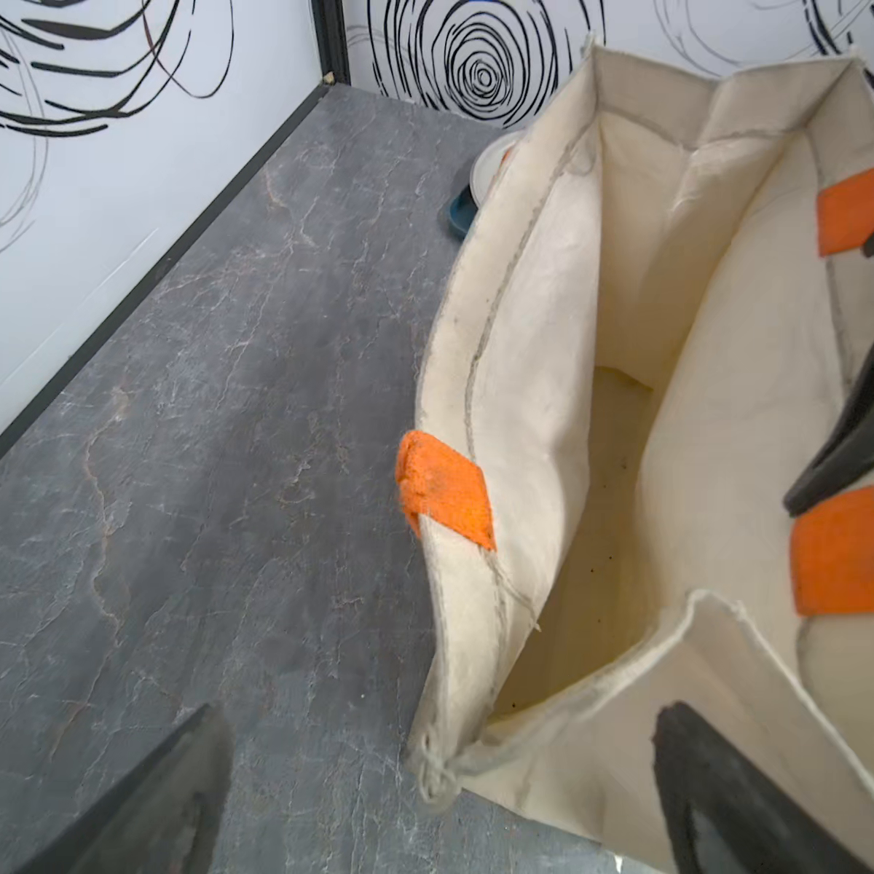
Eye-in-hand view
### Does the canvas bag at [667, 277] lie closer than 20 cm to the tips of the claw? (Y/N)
N

